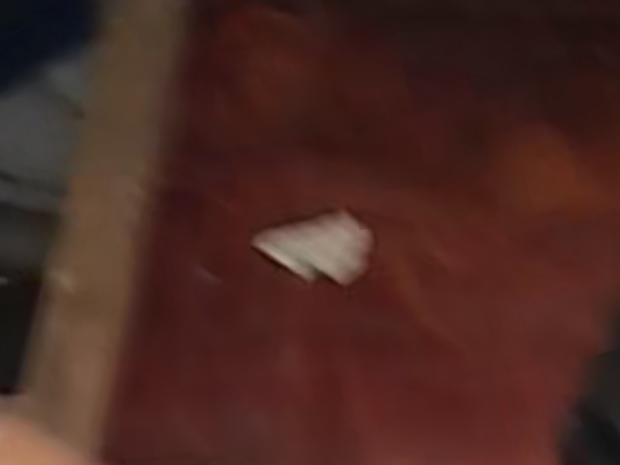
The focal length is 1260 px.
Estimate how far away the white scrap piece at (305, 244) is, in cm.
58.9
